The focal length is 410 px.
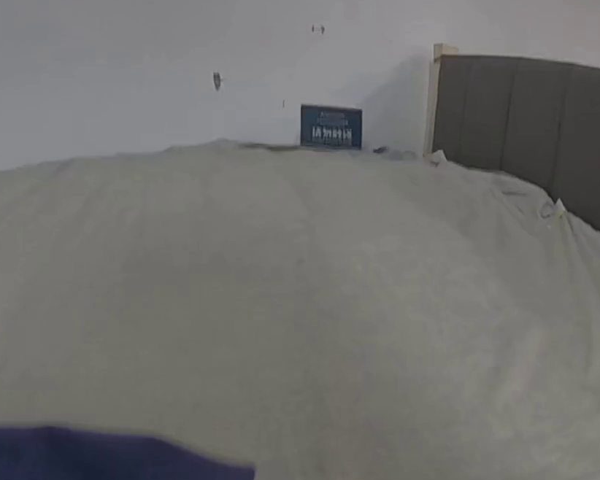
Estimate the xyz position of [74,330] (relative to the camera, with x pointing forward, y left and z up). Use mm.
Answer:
(243, 149, -57)

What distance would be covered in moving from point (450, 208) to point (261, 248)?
1.076 ft

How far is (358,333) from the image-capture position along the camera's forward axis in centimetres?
28.6

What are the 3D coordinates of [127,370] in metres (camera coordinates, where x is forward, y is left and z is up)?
(0.216, 0.098, -0.074)

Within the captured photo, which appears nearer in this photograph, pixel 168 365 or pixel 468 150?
pixel 168 365

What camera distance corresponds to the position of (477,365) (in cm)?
27.6

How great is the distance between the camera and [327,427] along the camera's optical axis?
202mm

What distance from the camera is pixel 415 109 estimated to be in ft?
3.97

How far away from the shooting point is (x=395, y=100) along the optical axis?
3.915ft

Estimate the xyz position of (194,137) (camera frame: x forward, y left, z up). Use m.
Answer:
(1.091, 0.261, 0.281)

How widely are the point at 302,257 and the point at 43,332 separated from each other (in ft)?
0.76

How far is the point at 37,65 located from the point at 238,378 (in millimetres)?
1078

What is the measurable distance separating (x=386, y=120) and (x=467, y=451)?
43.74 inches

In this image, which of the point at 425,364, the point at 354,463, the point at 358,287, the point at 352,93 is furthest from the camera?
the point at 352,93

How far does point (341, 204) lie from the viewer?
0.55 meters

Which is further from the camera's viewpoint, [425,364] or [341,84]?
[341,84]

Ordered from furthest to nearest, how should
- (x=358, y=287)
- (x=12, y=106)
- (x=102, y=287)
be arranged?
1. (x=12, y=106)
2. (x=358, y=287)
3. (x=102, y=287)

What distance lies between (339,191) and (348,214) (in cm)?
9.6

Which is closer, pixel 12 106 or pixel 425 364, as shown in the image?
pixel 425 364

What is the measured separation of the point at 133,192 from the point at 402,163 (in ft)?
1.81

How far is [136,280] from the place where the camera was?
31.3 cm

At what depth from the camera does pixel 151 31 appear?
0.97m

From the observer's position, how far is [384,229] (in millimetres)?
476
